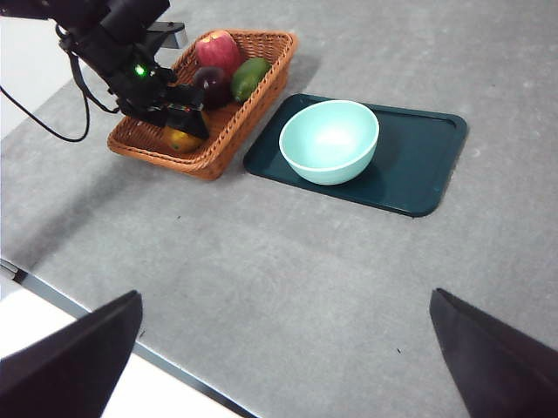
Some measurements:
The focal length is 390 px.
- Euclidean distance to the dark tray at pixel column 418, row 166 from fingertips: 0.399 metres.
- end effector to the brown wicker basket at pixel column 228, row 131 axial: 0.414 metres.
- fingertip-to-brown wicker basket lateral offset: 0.075 metres left.
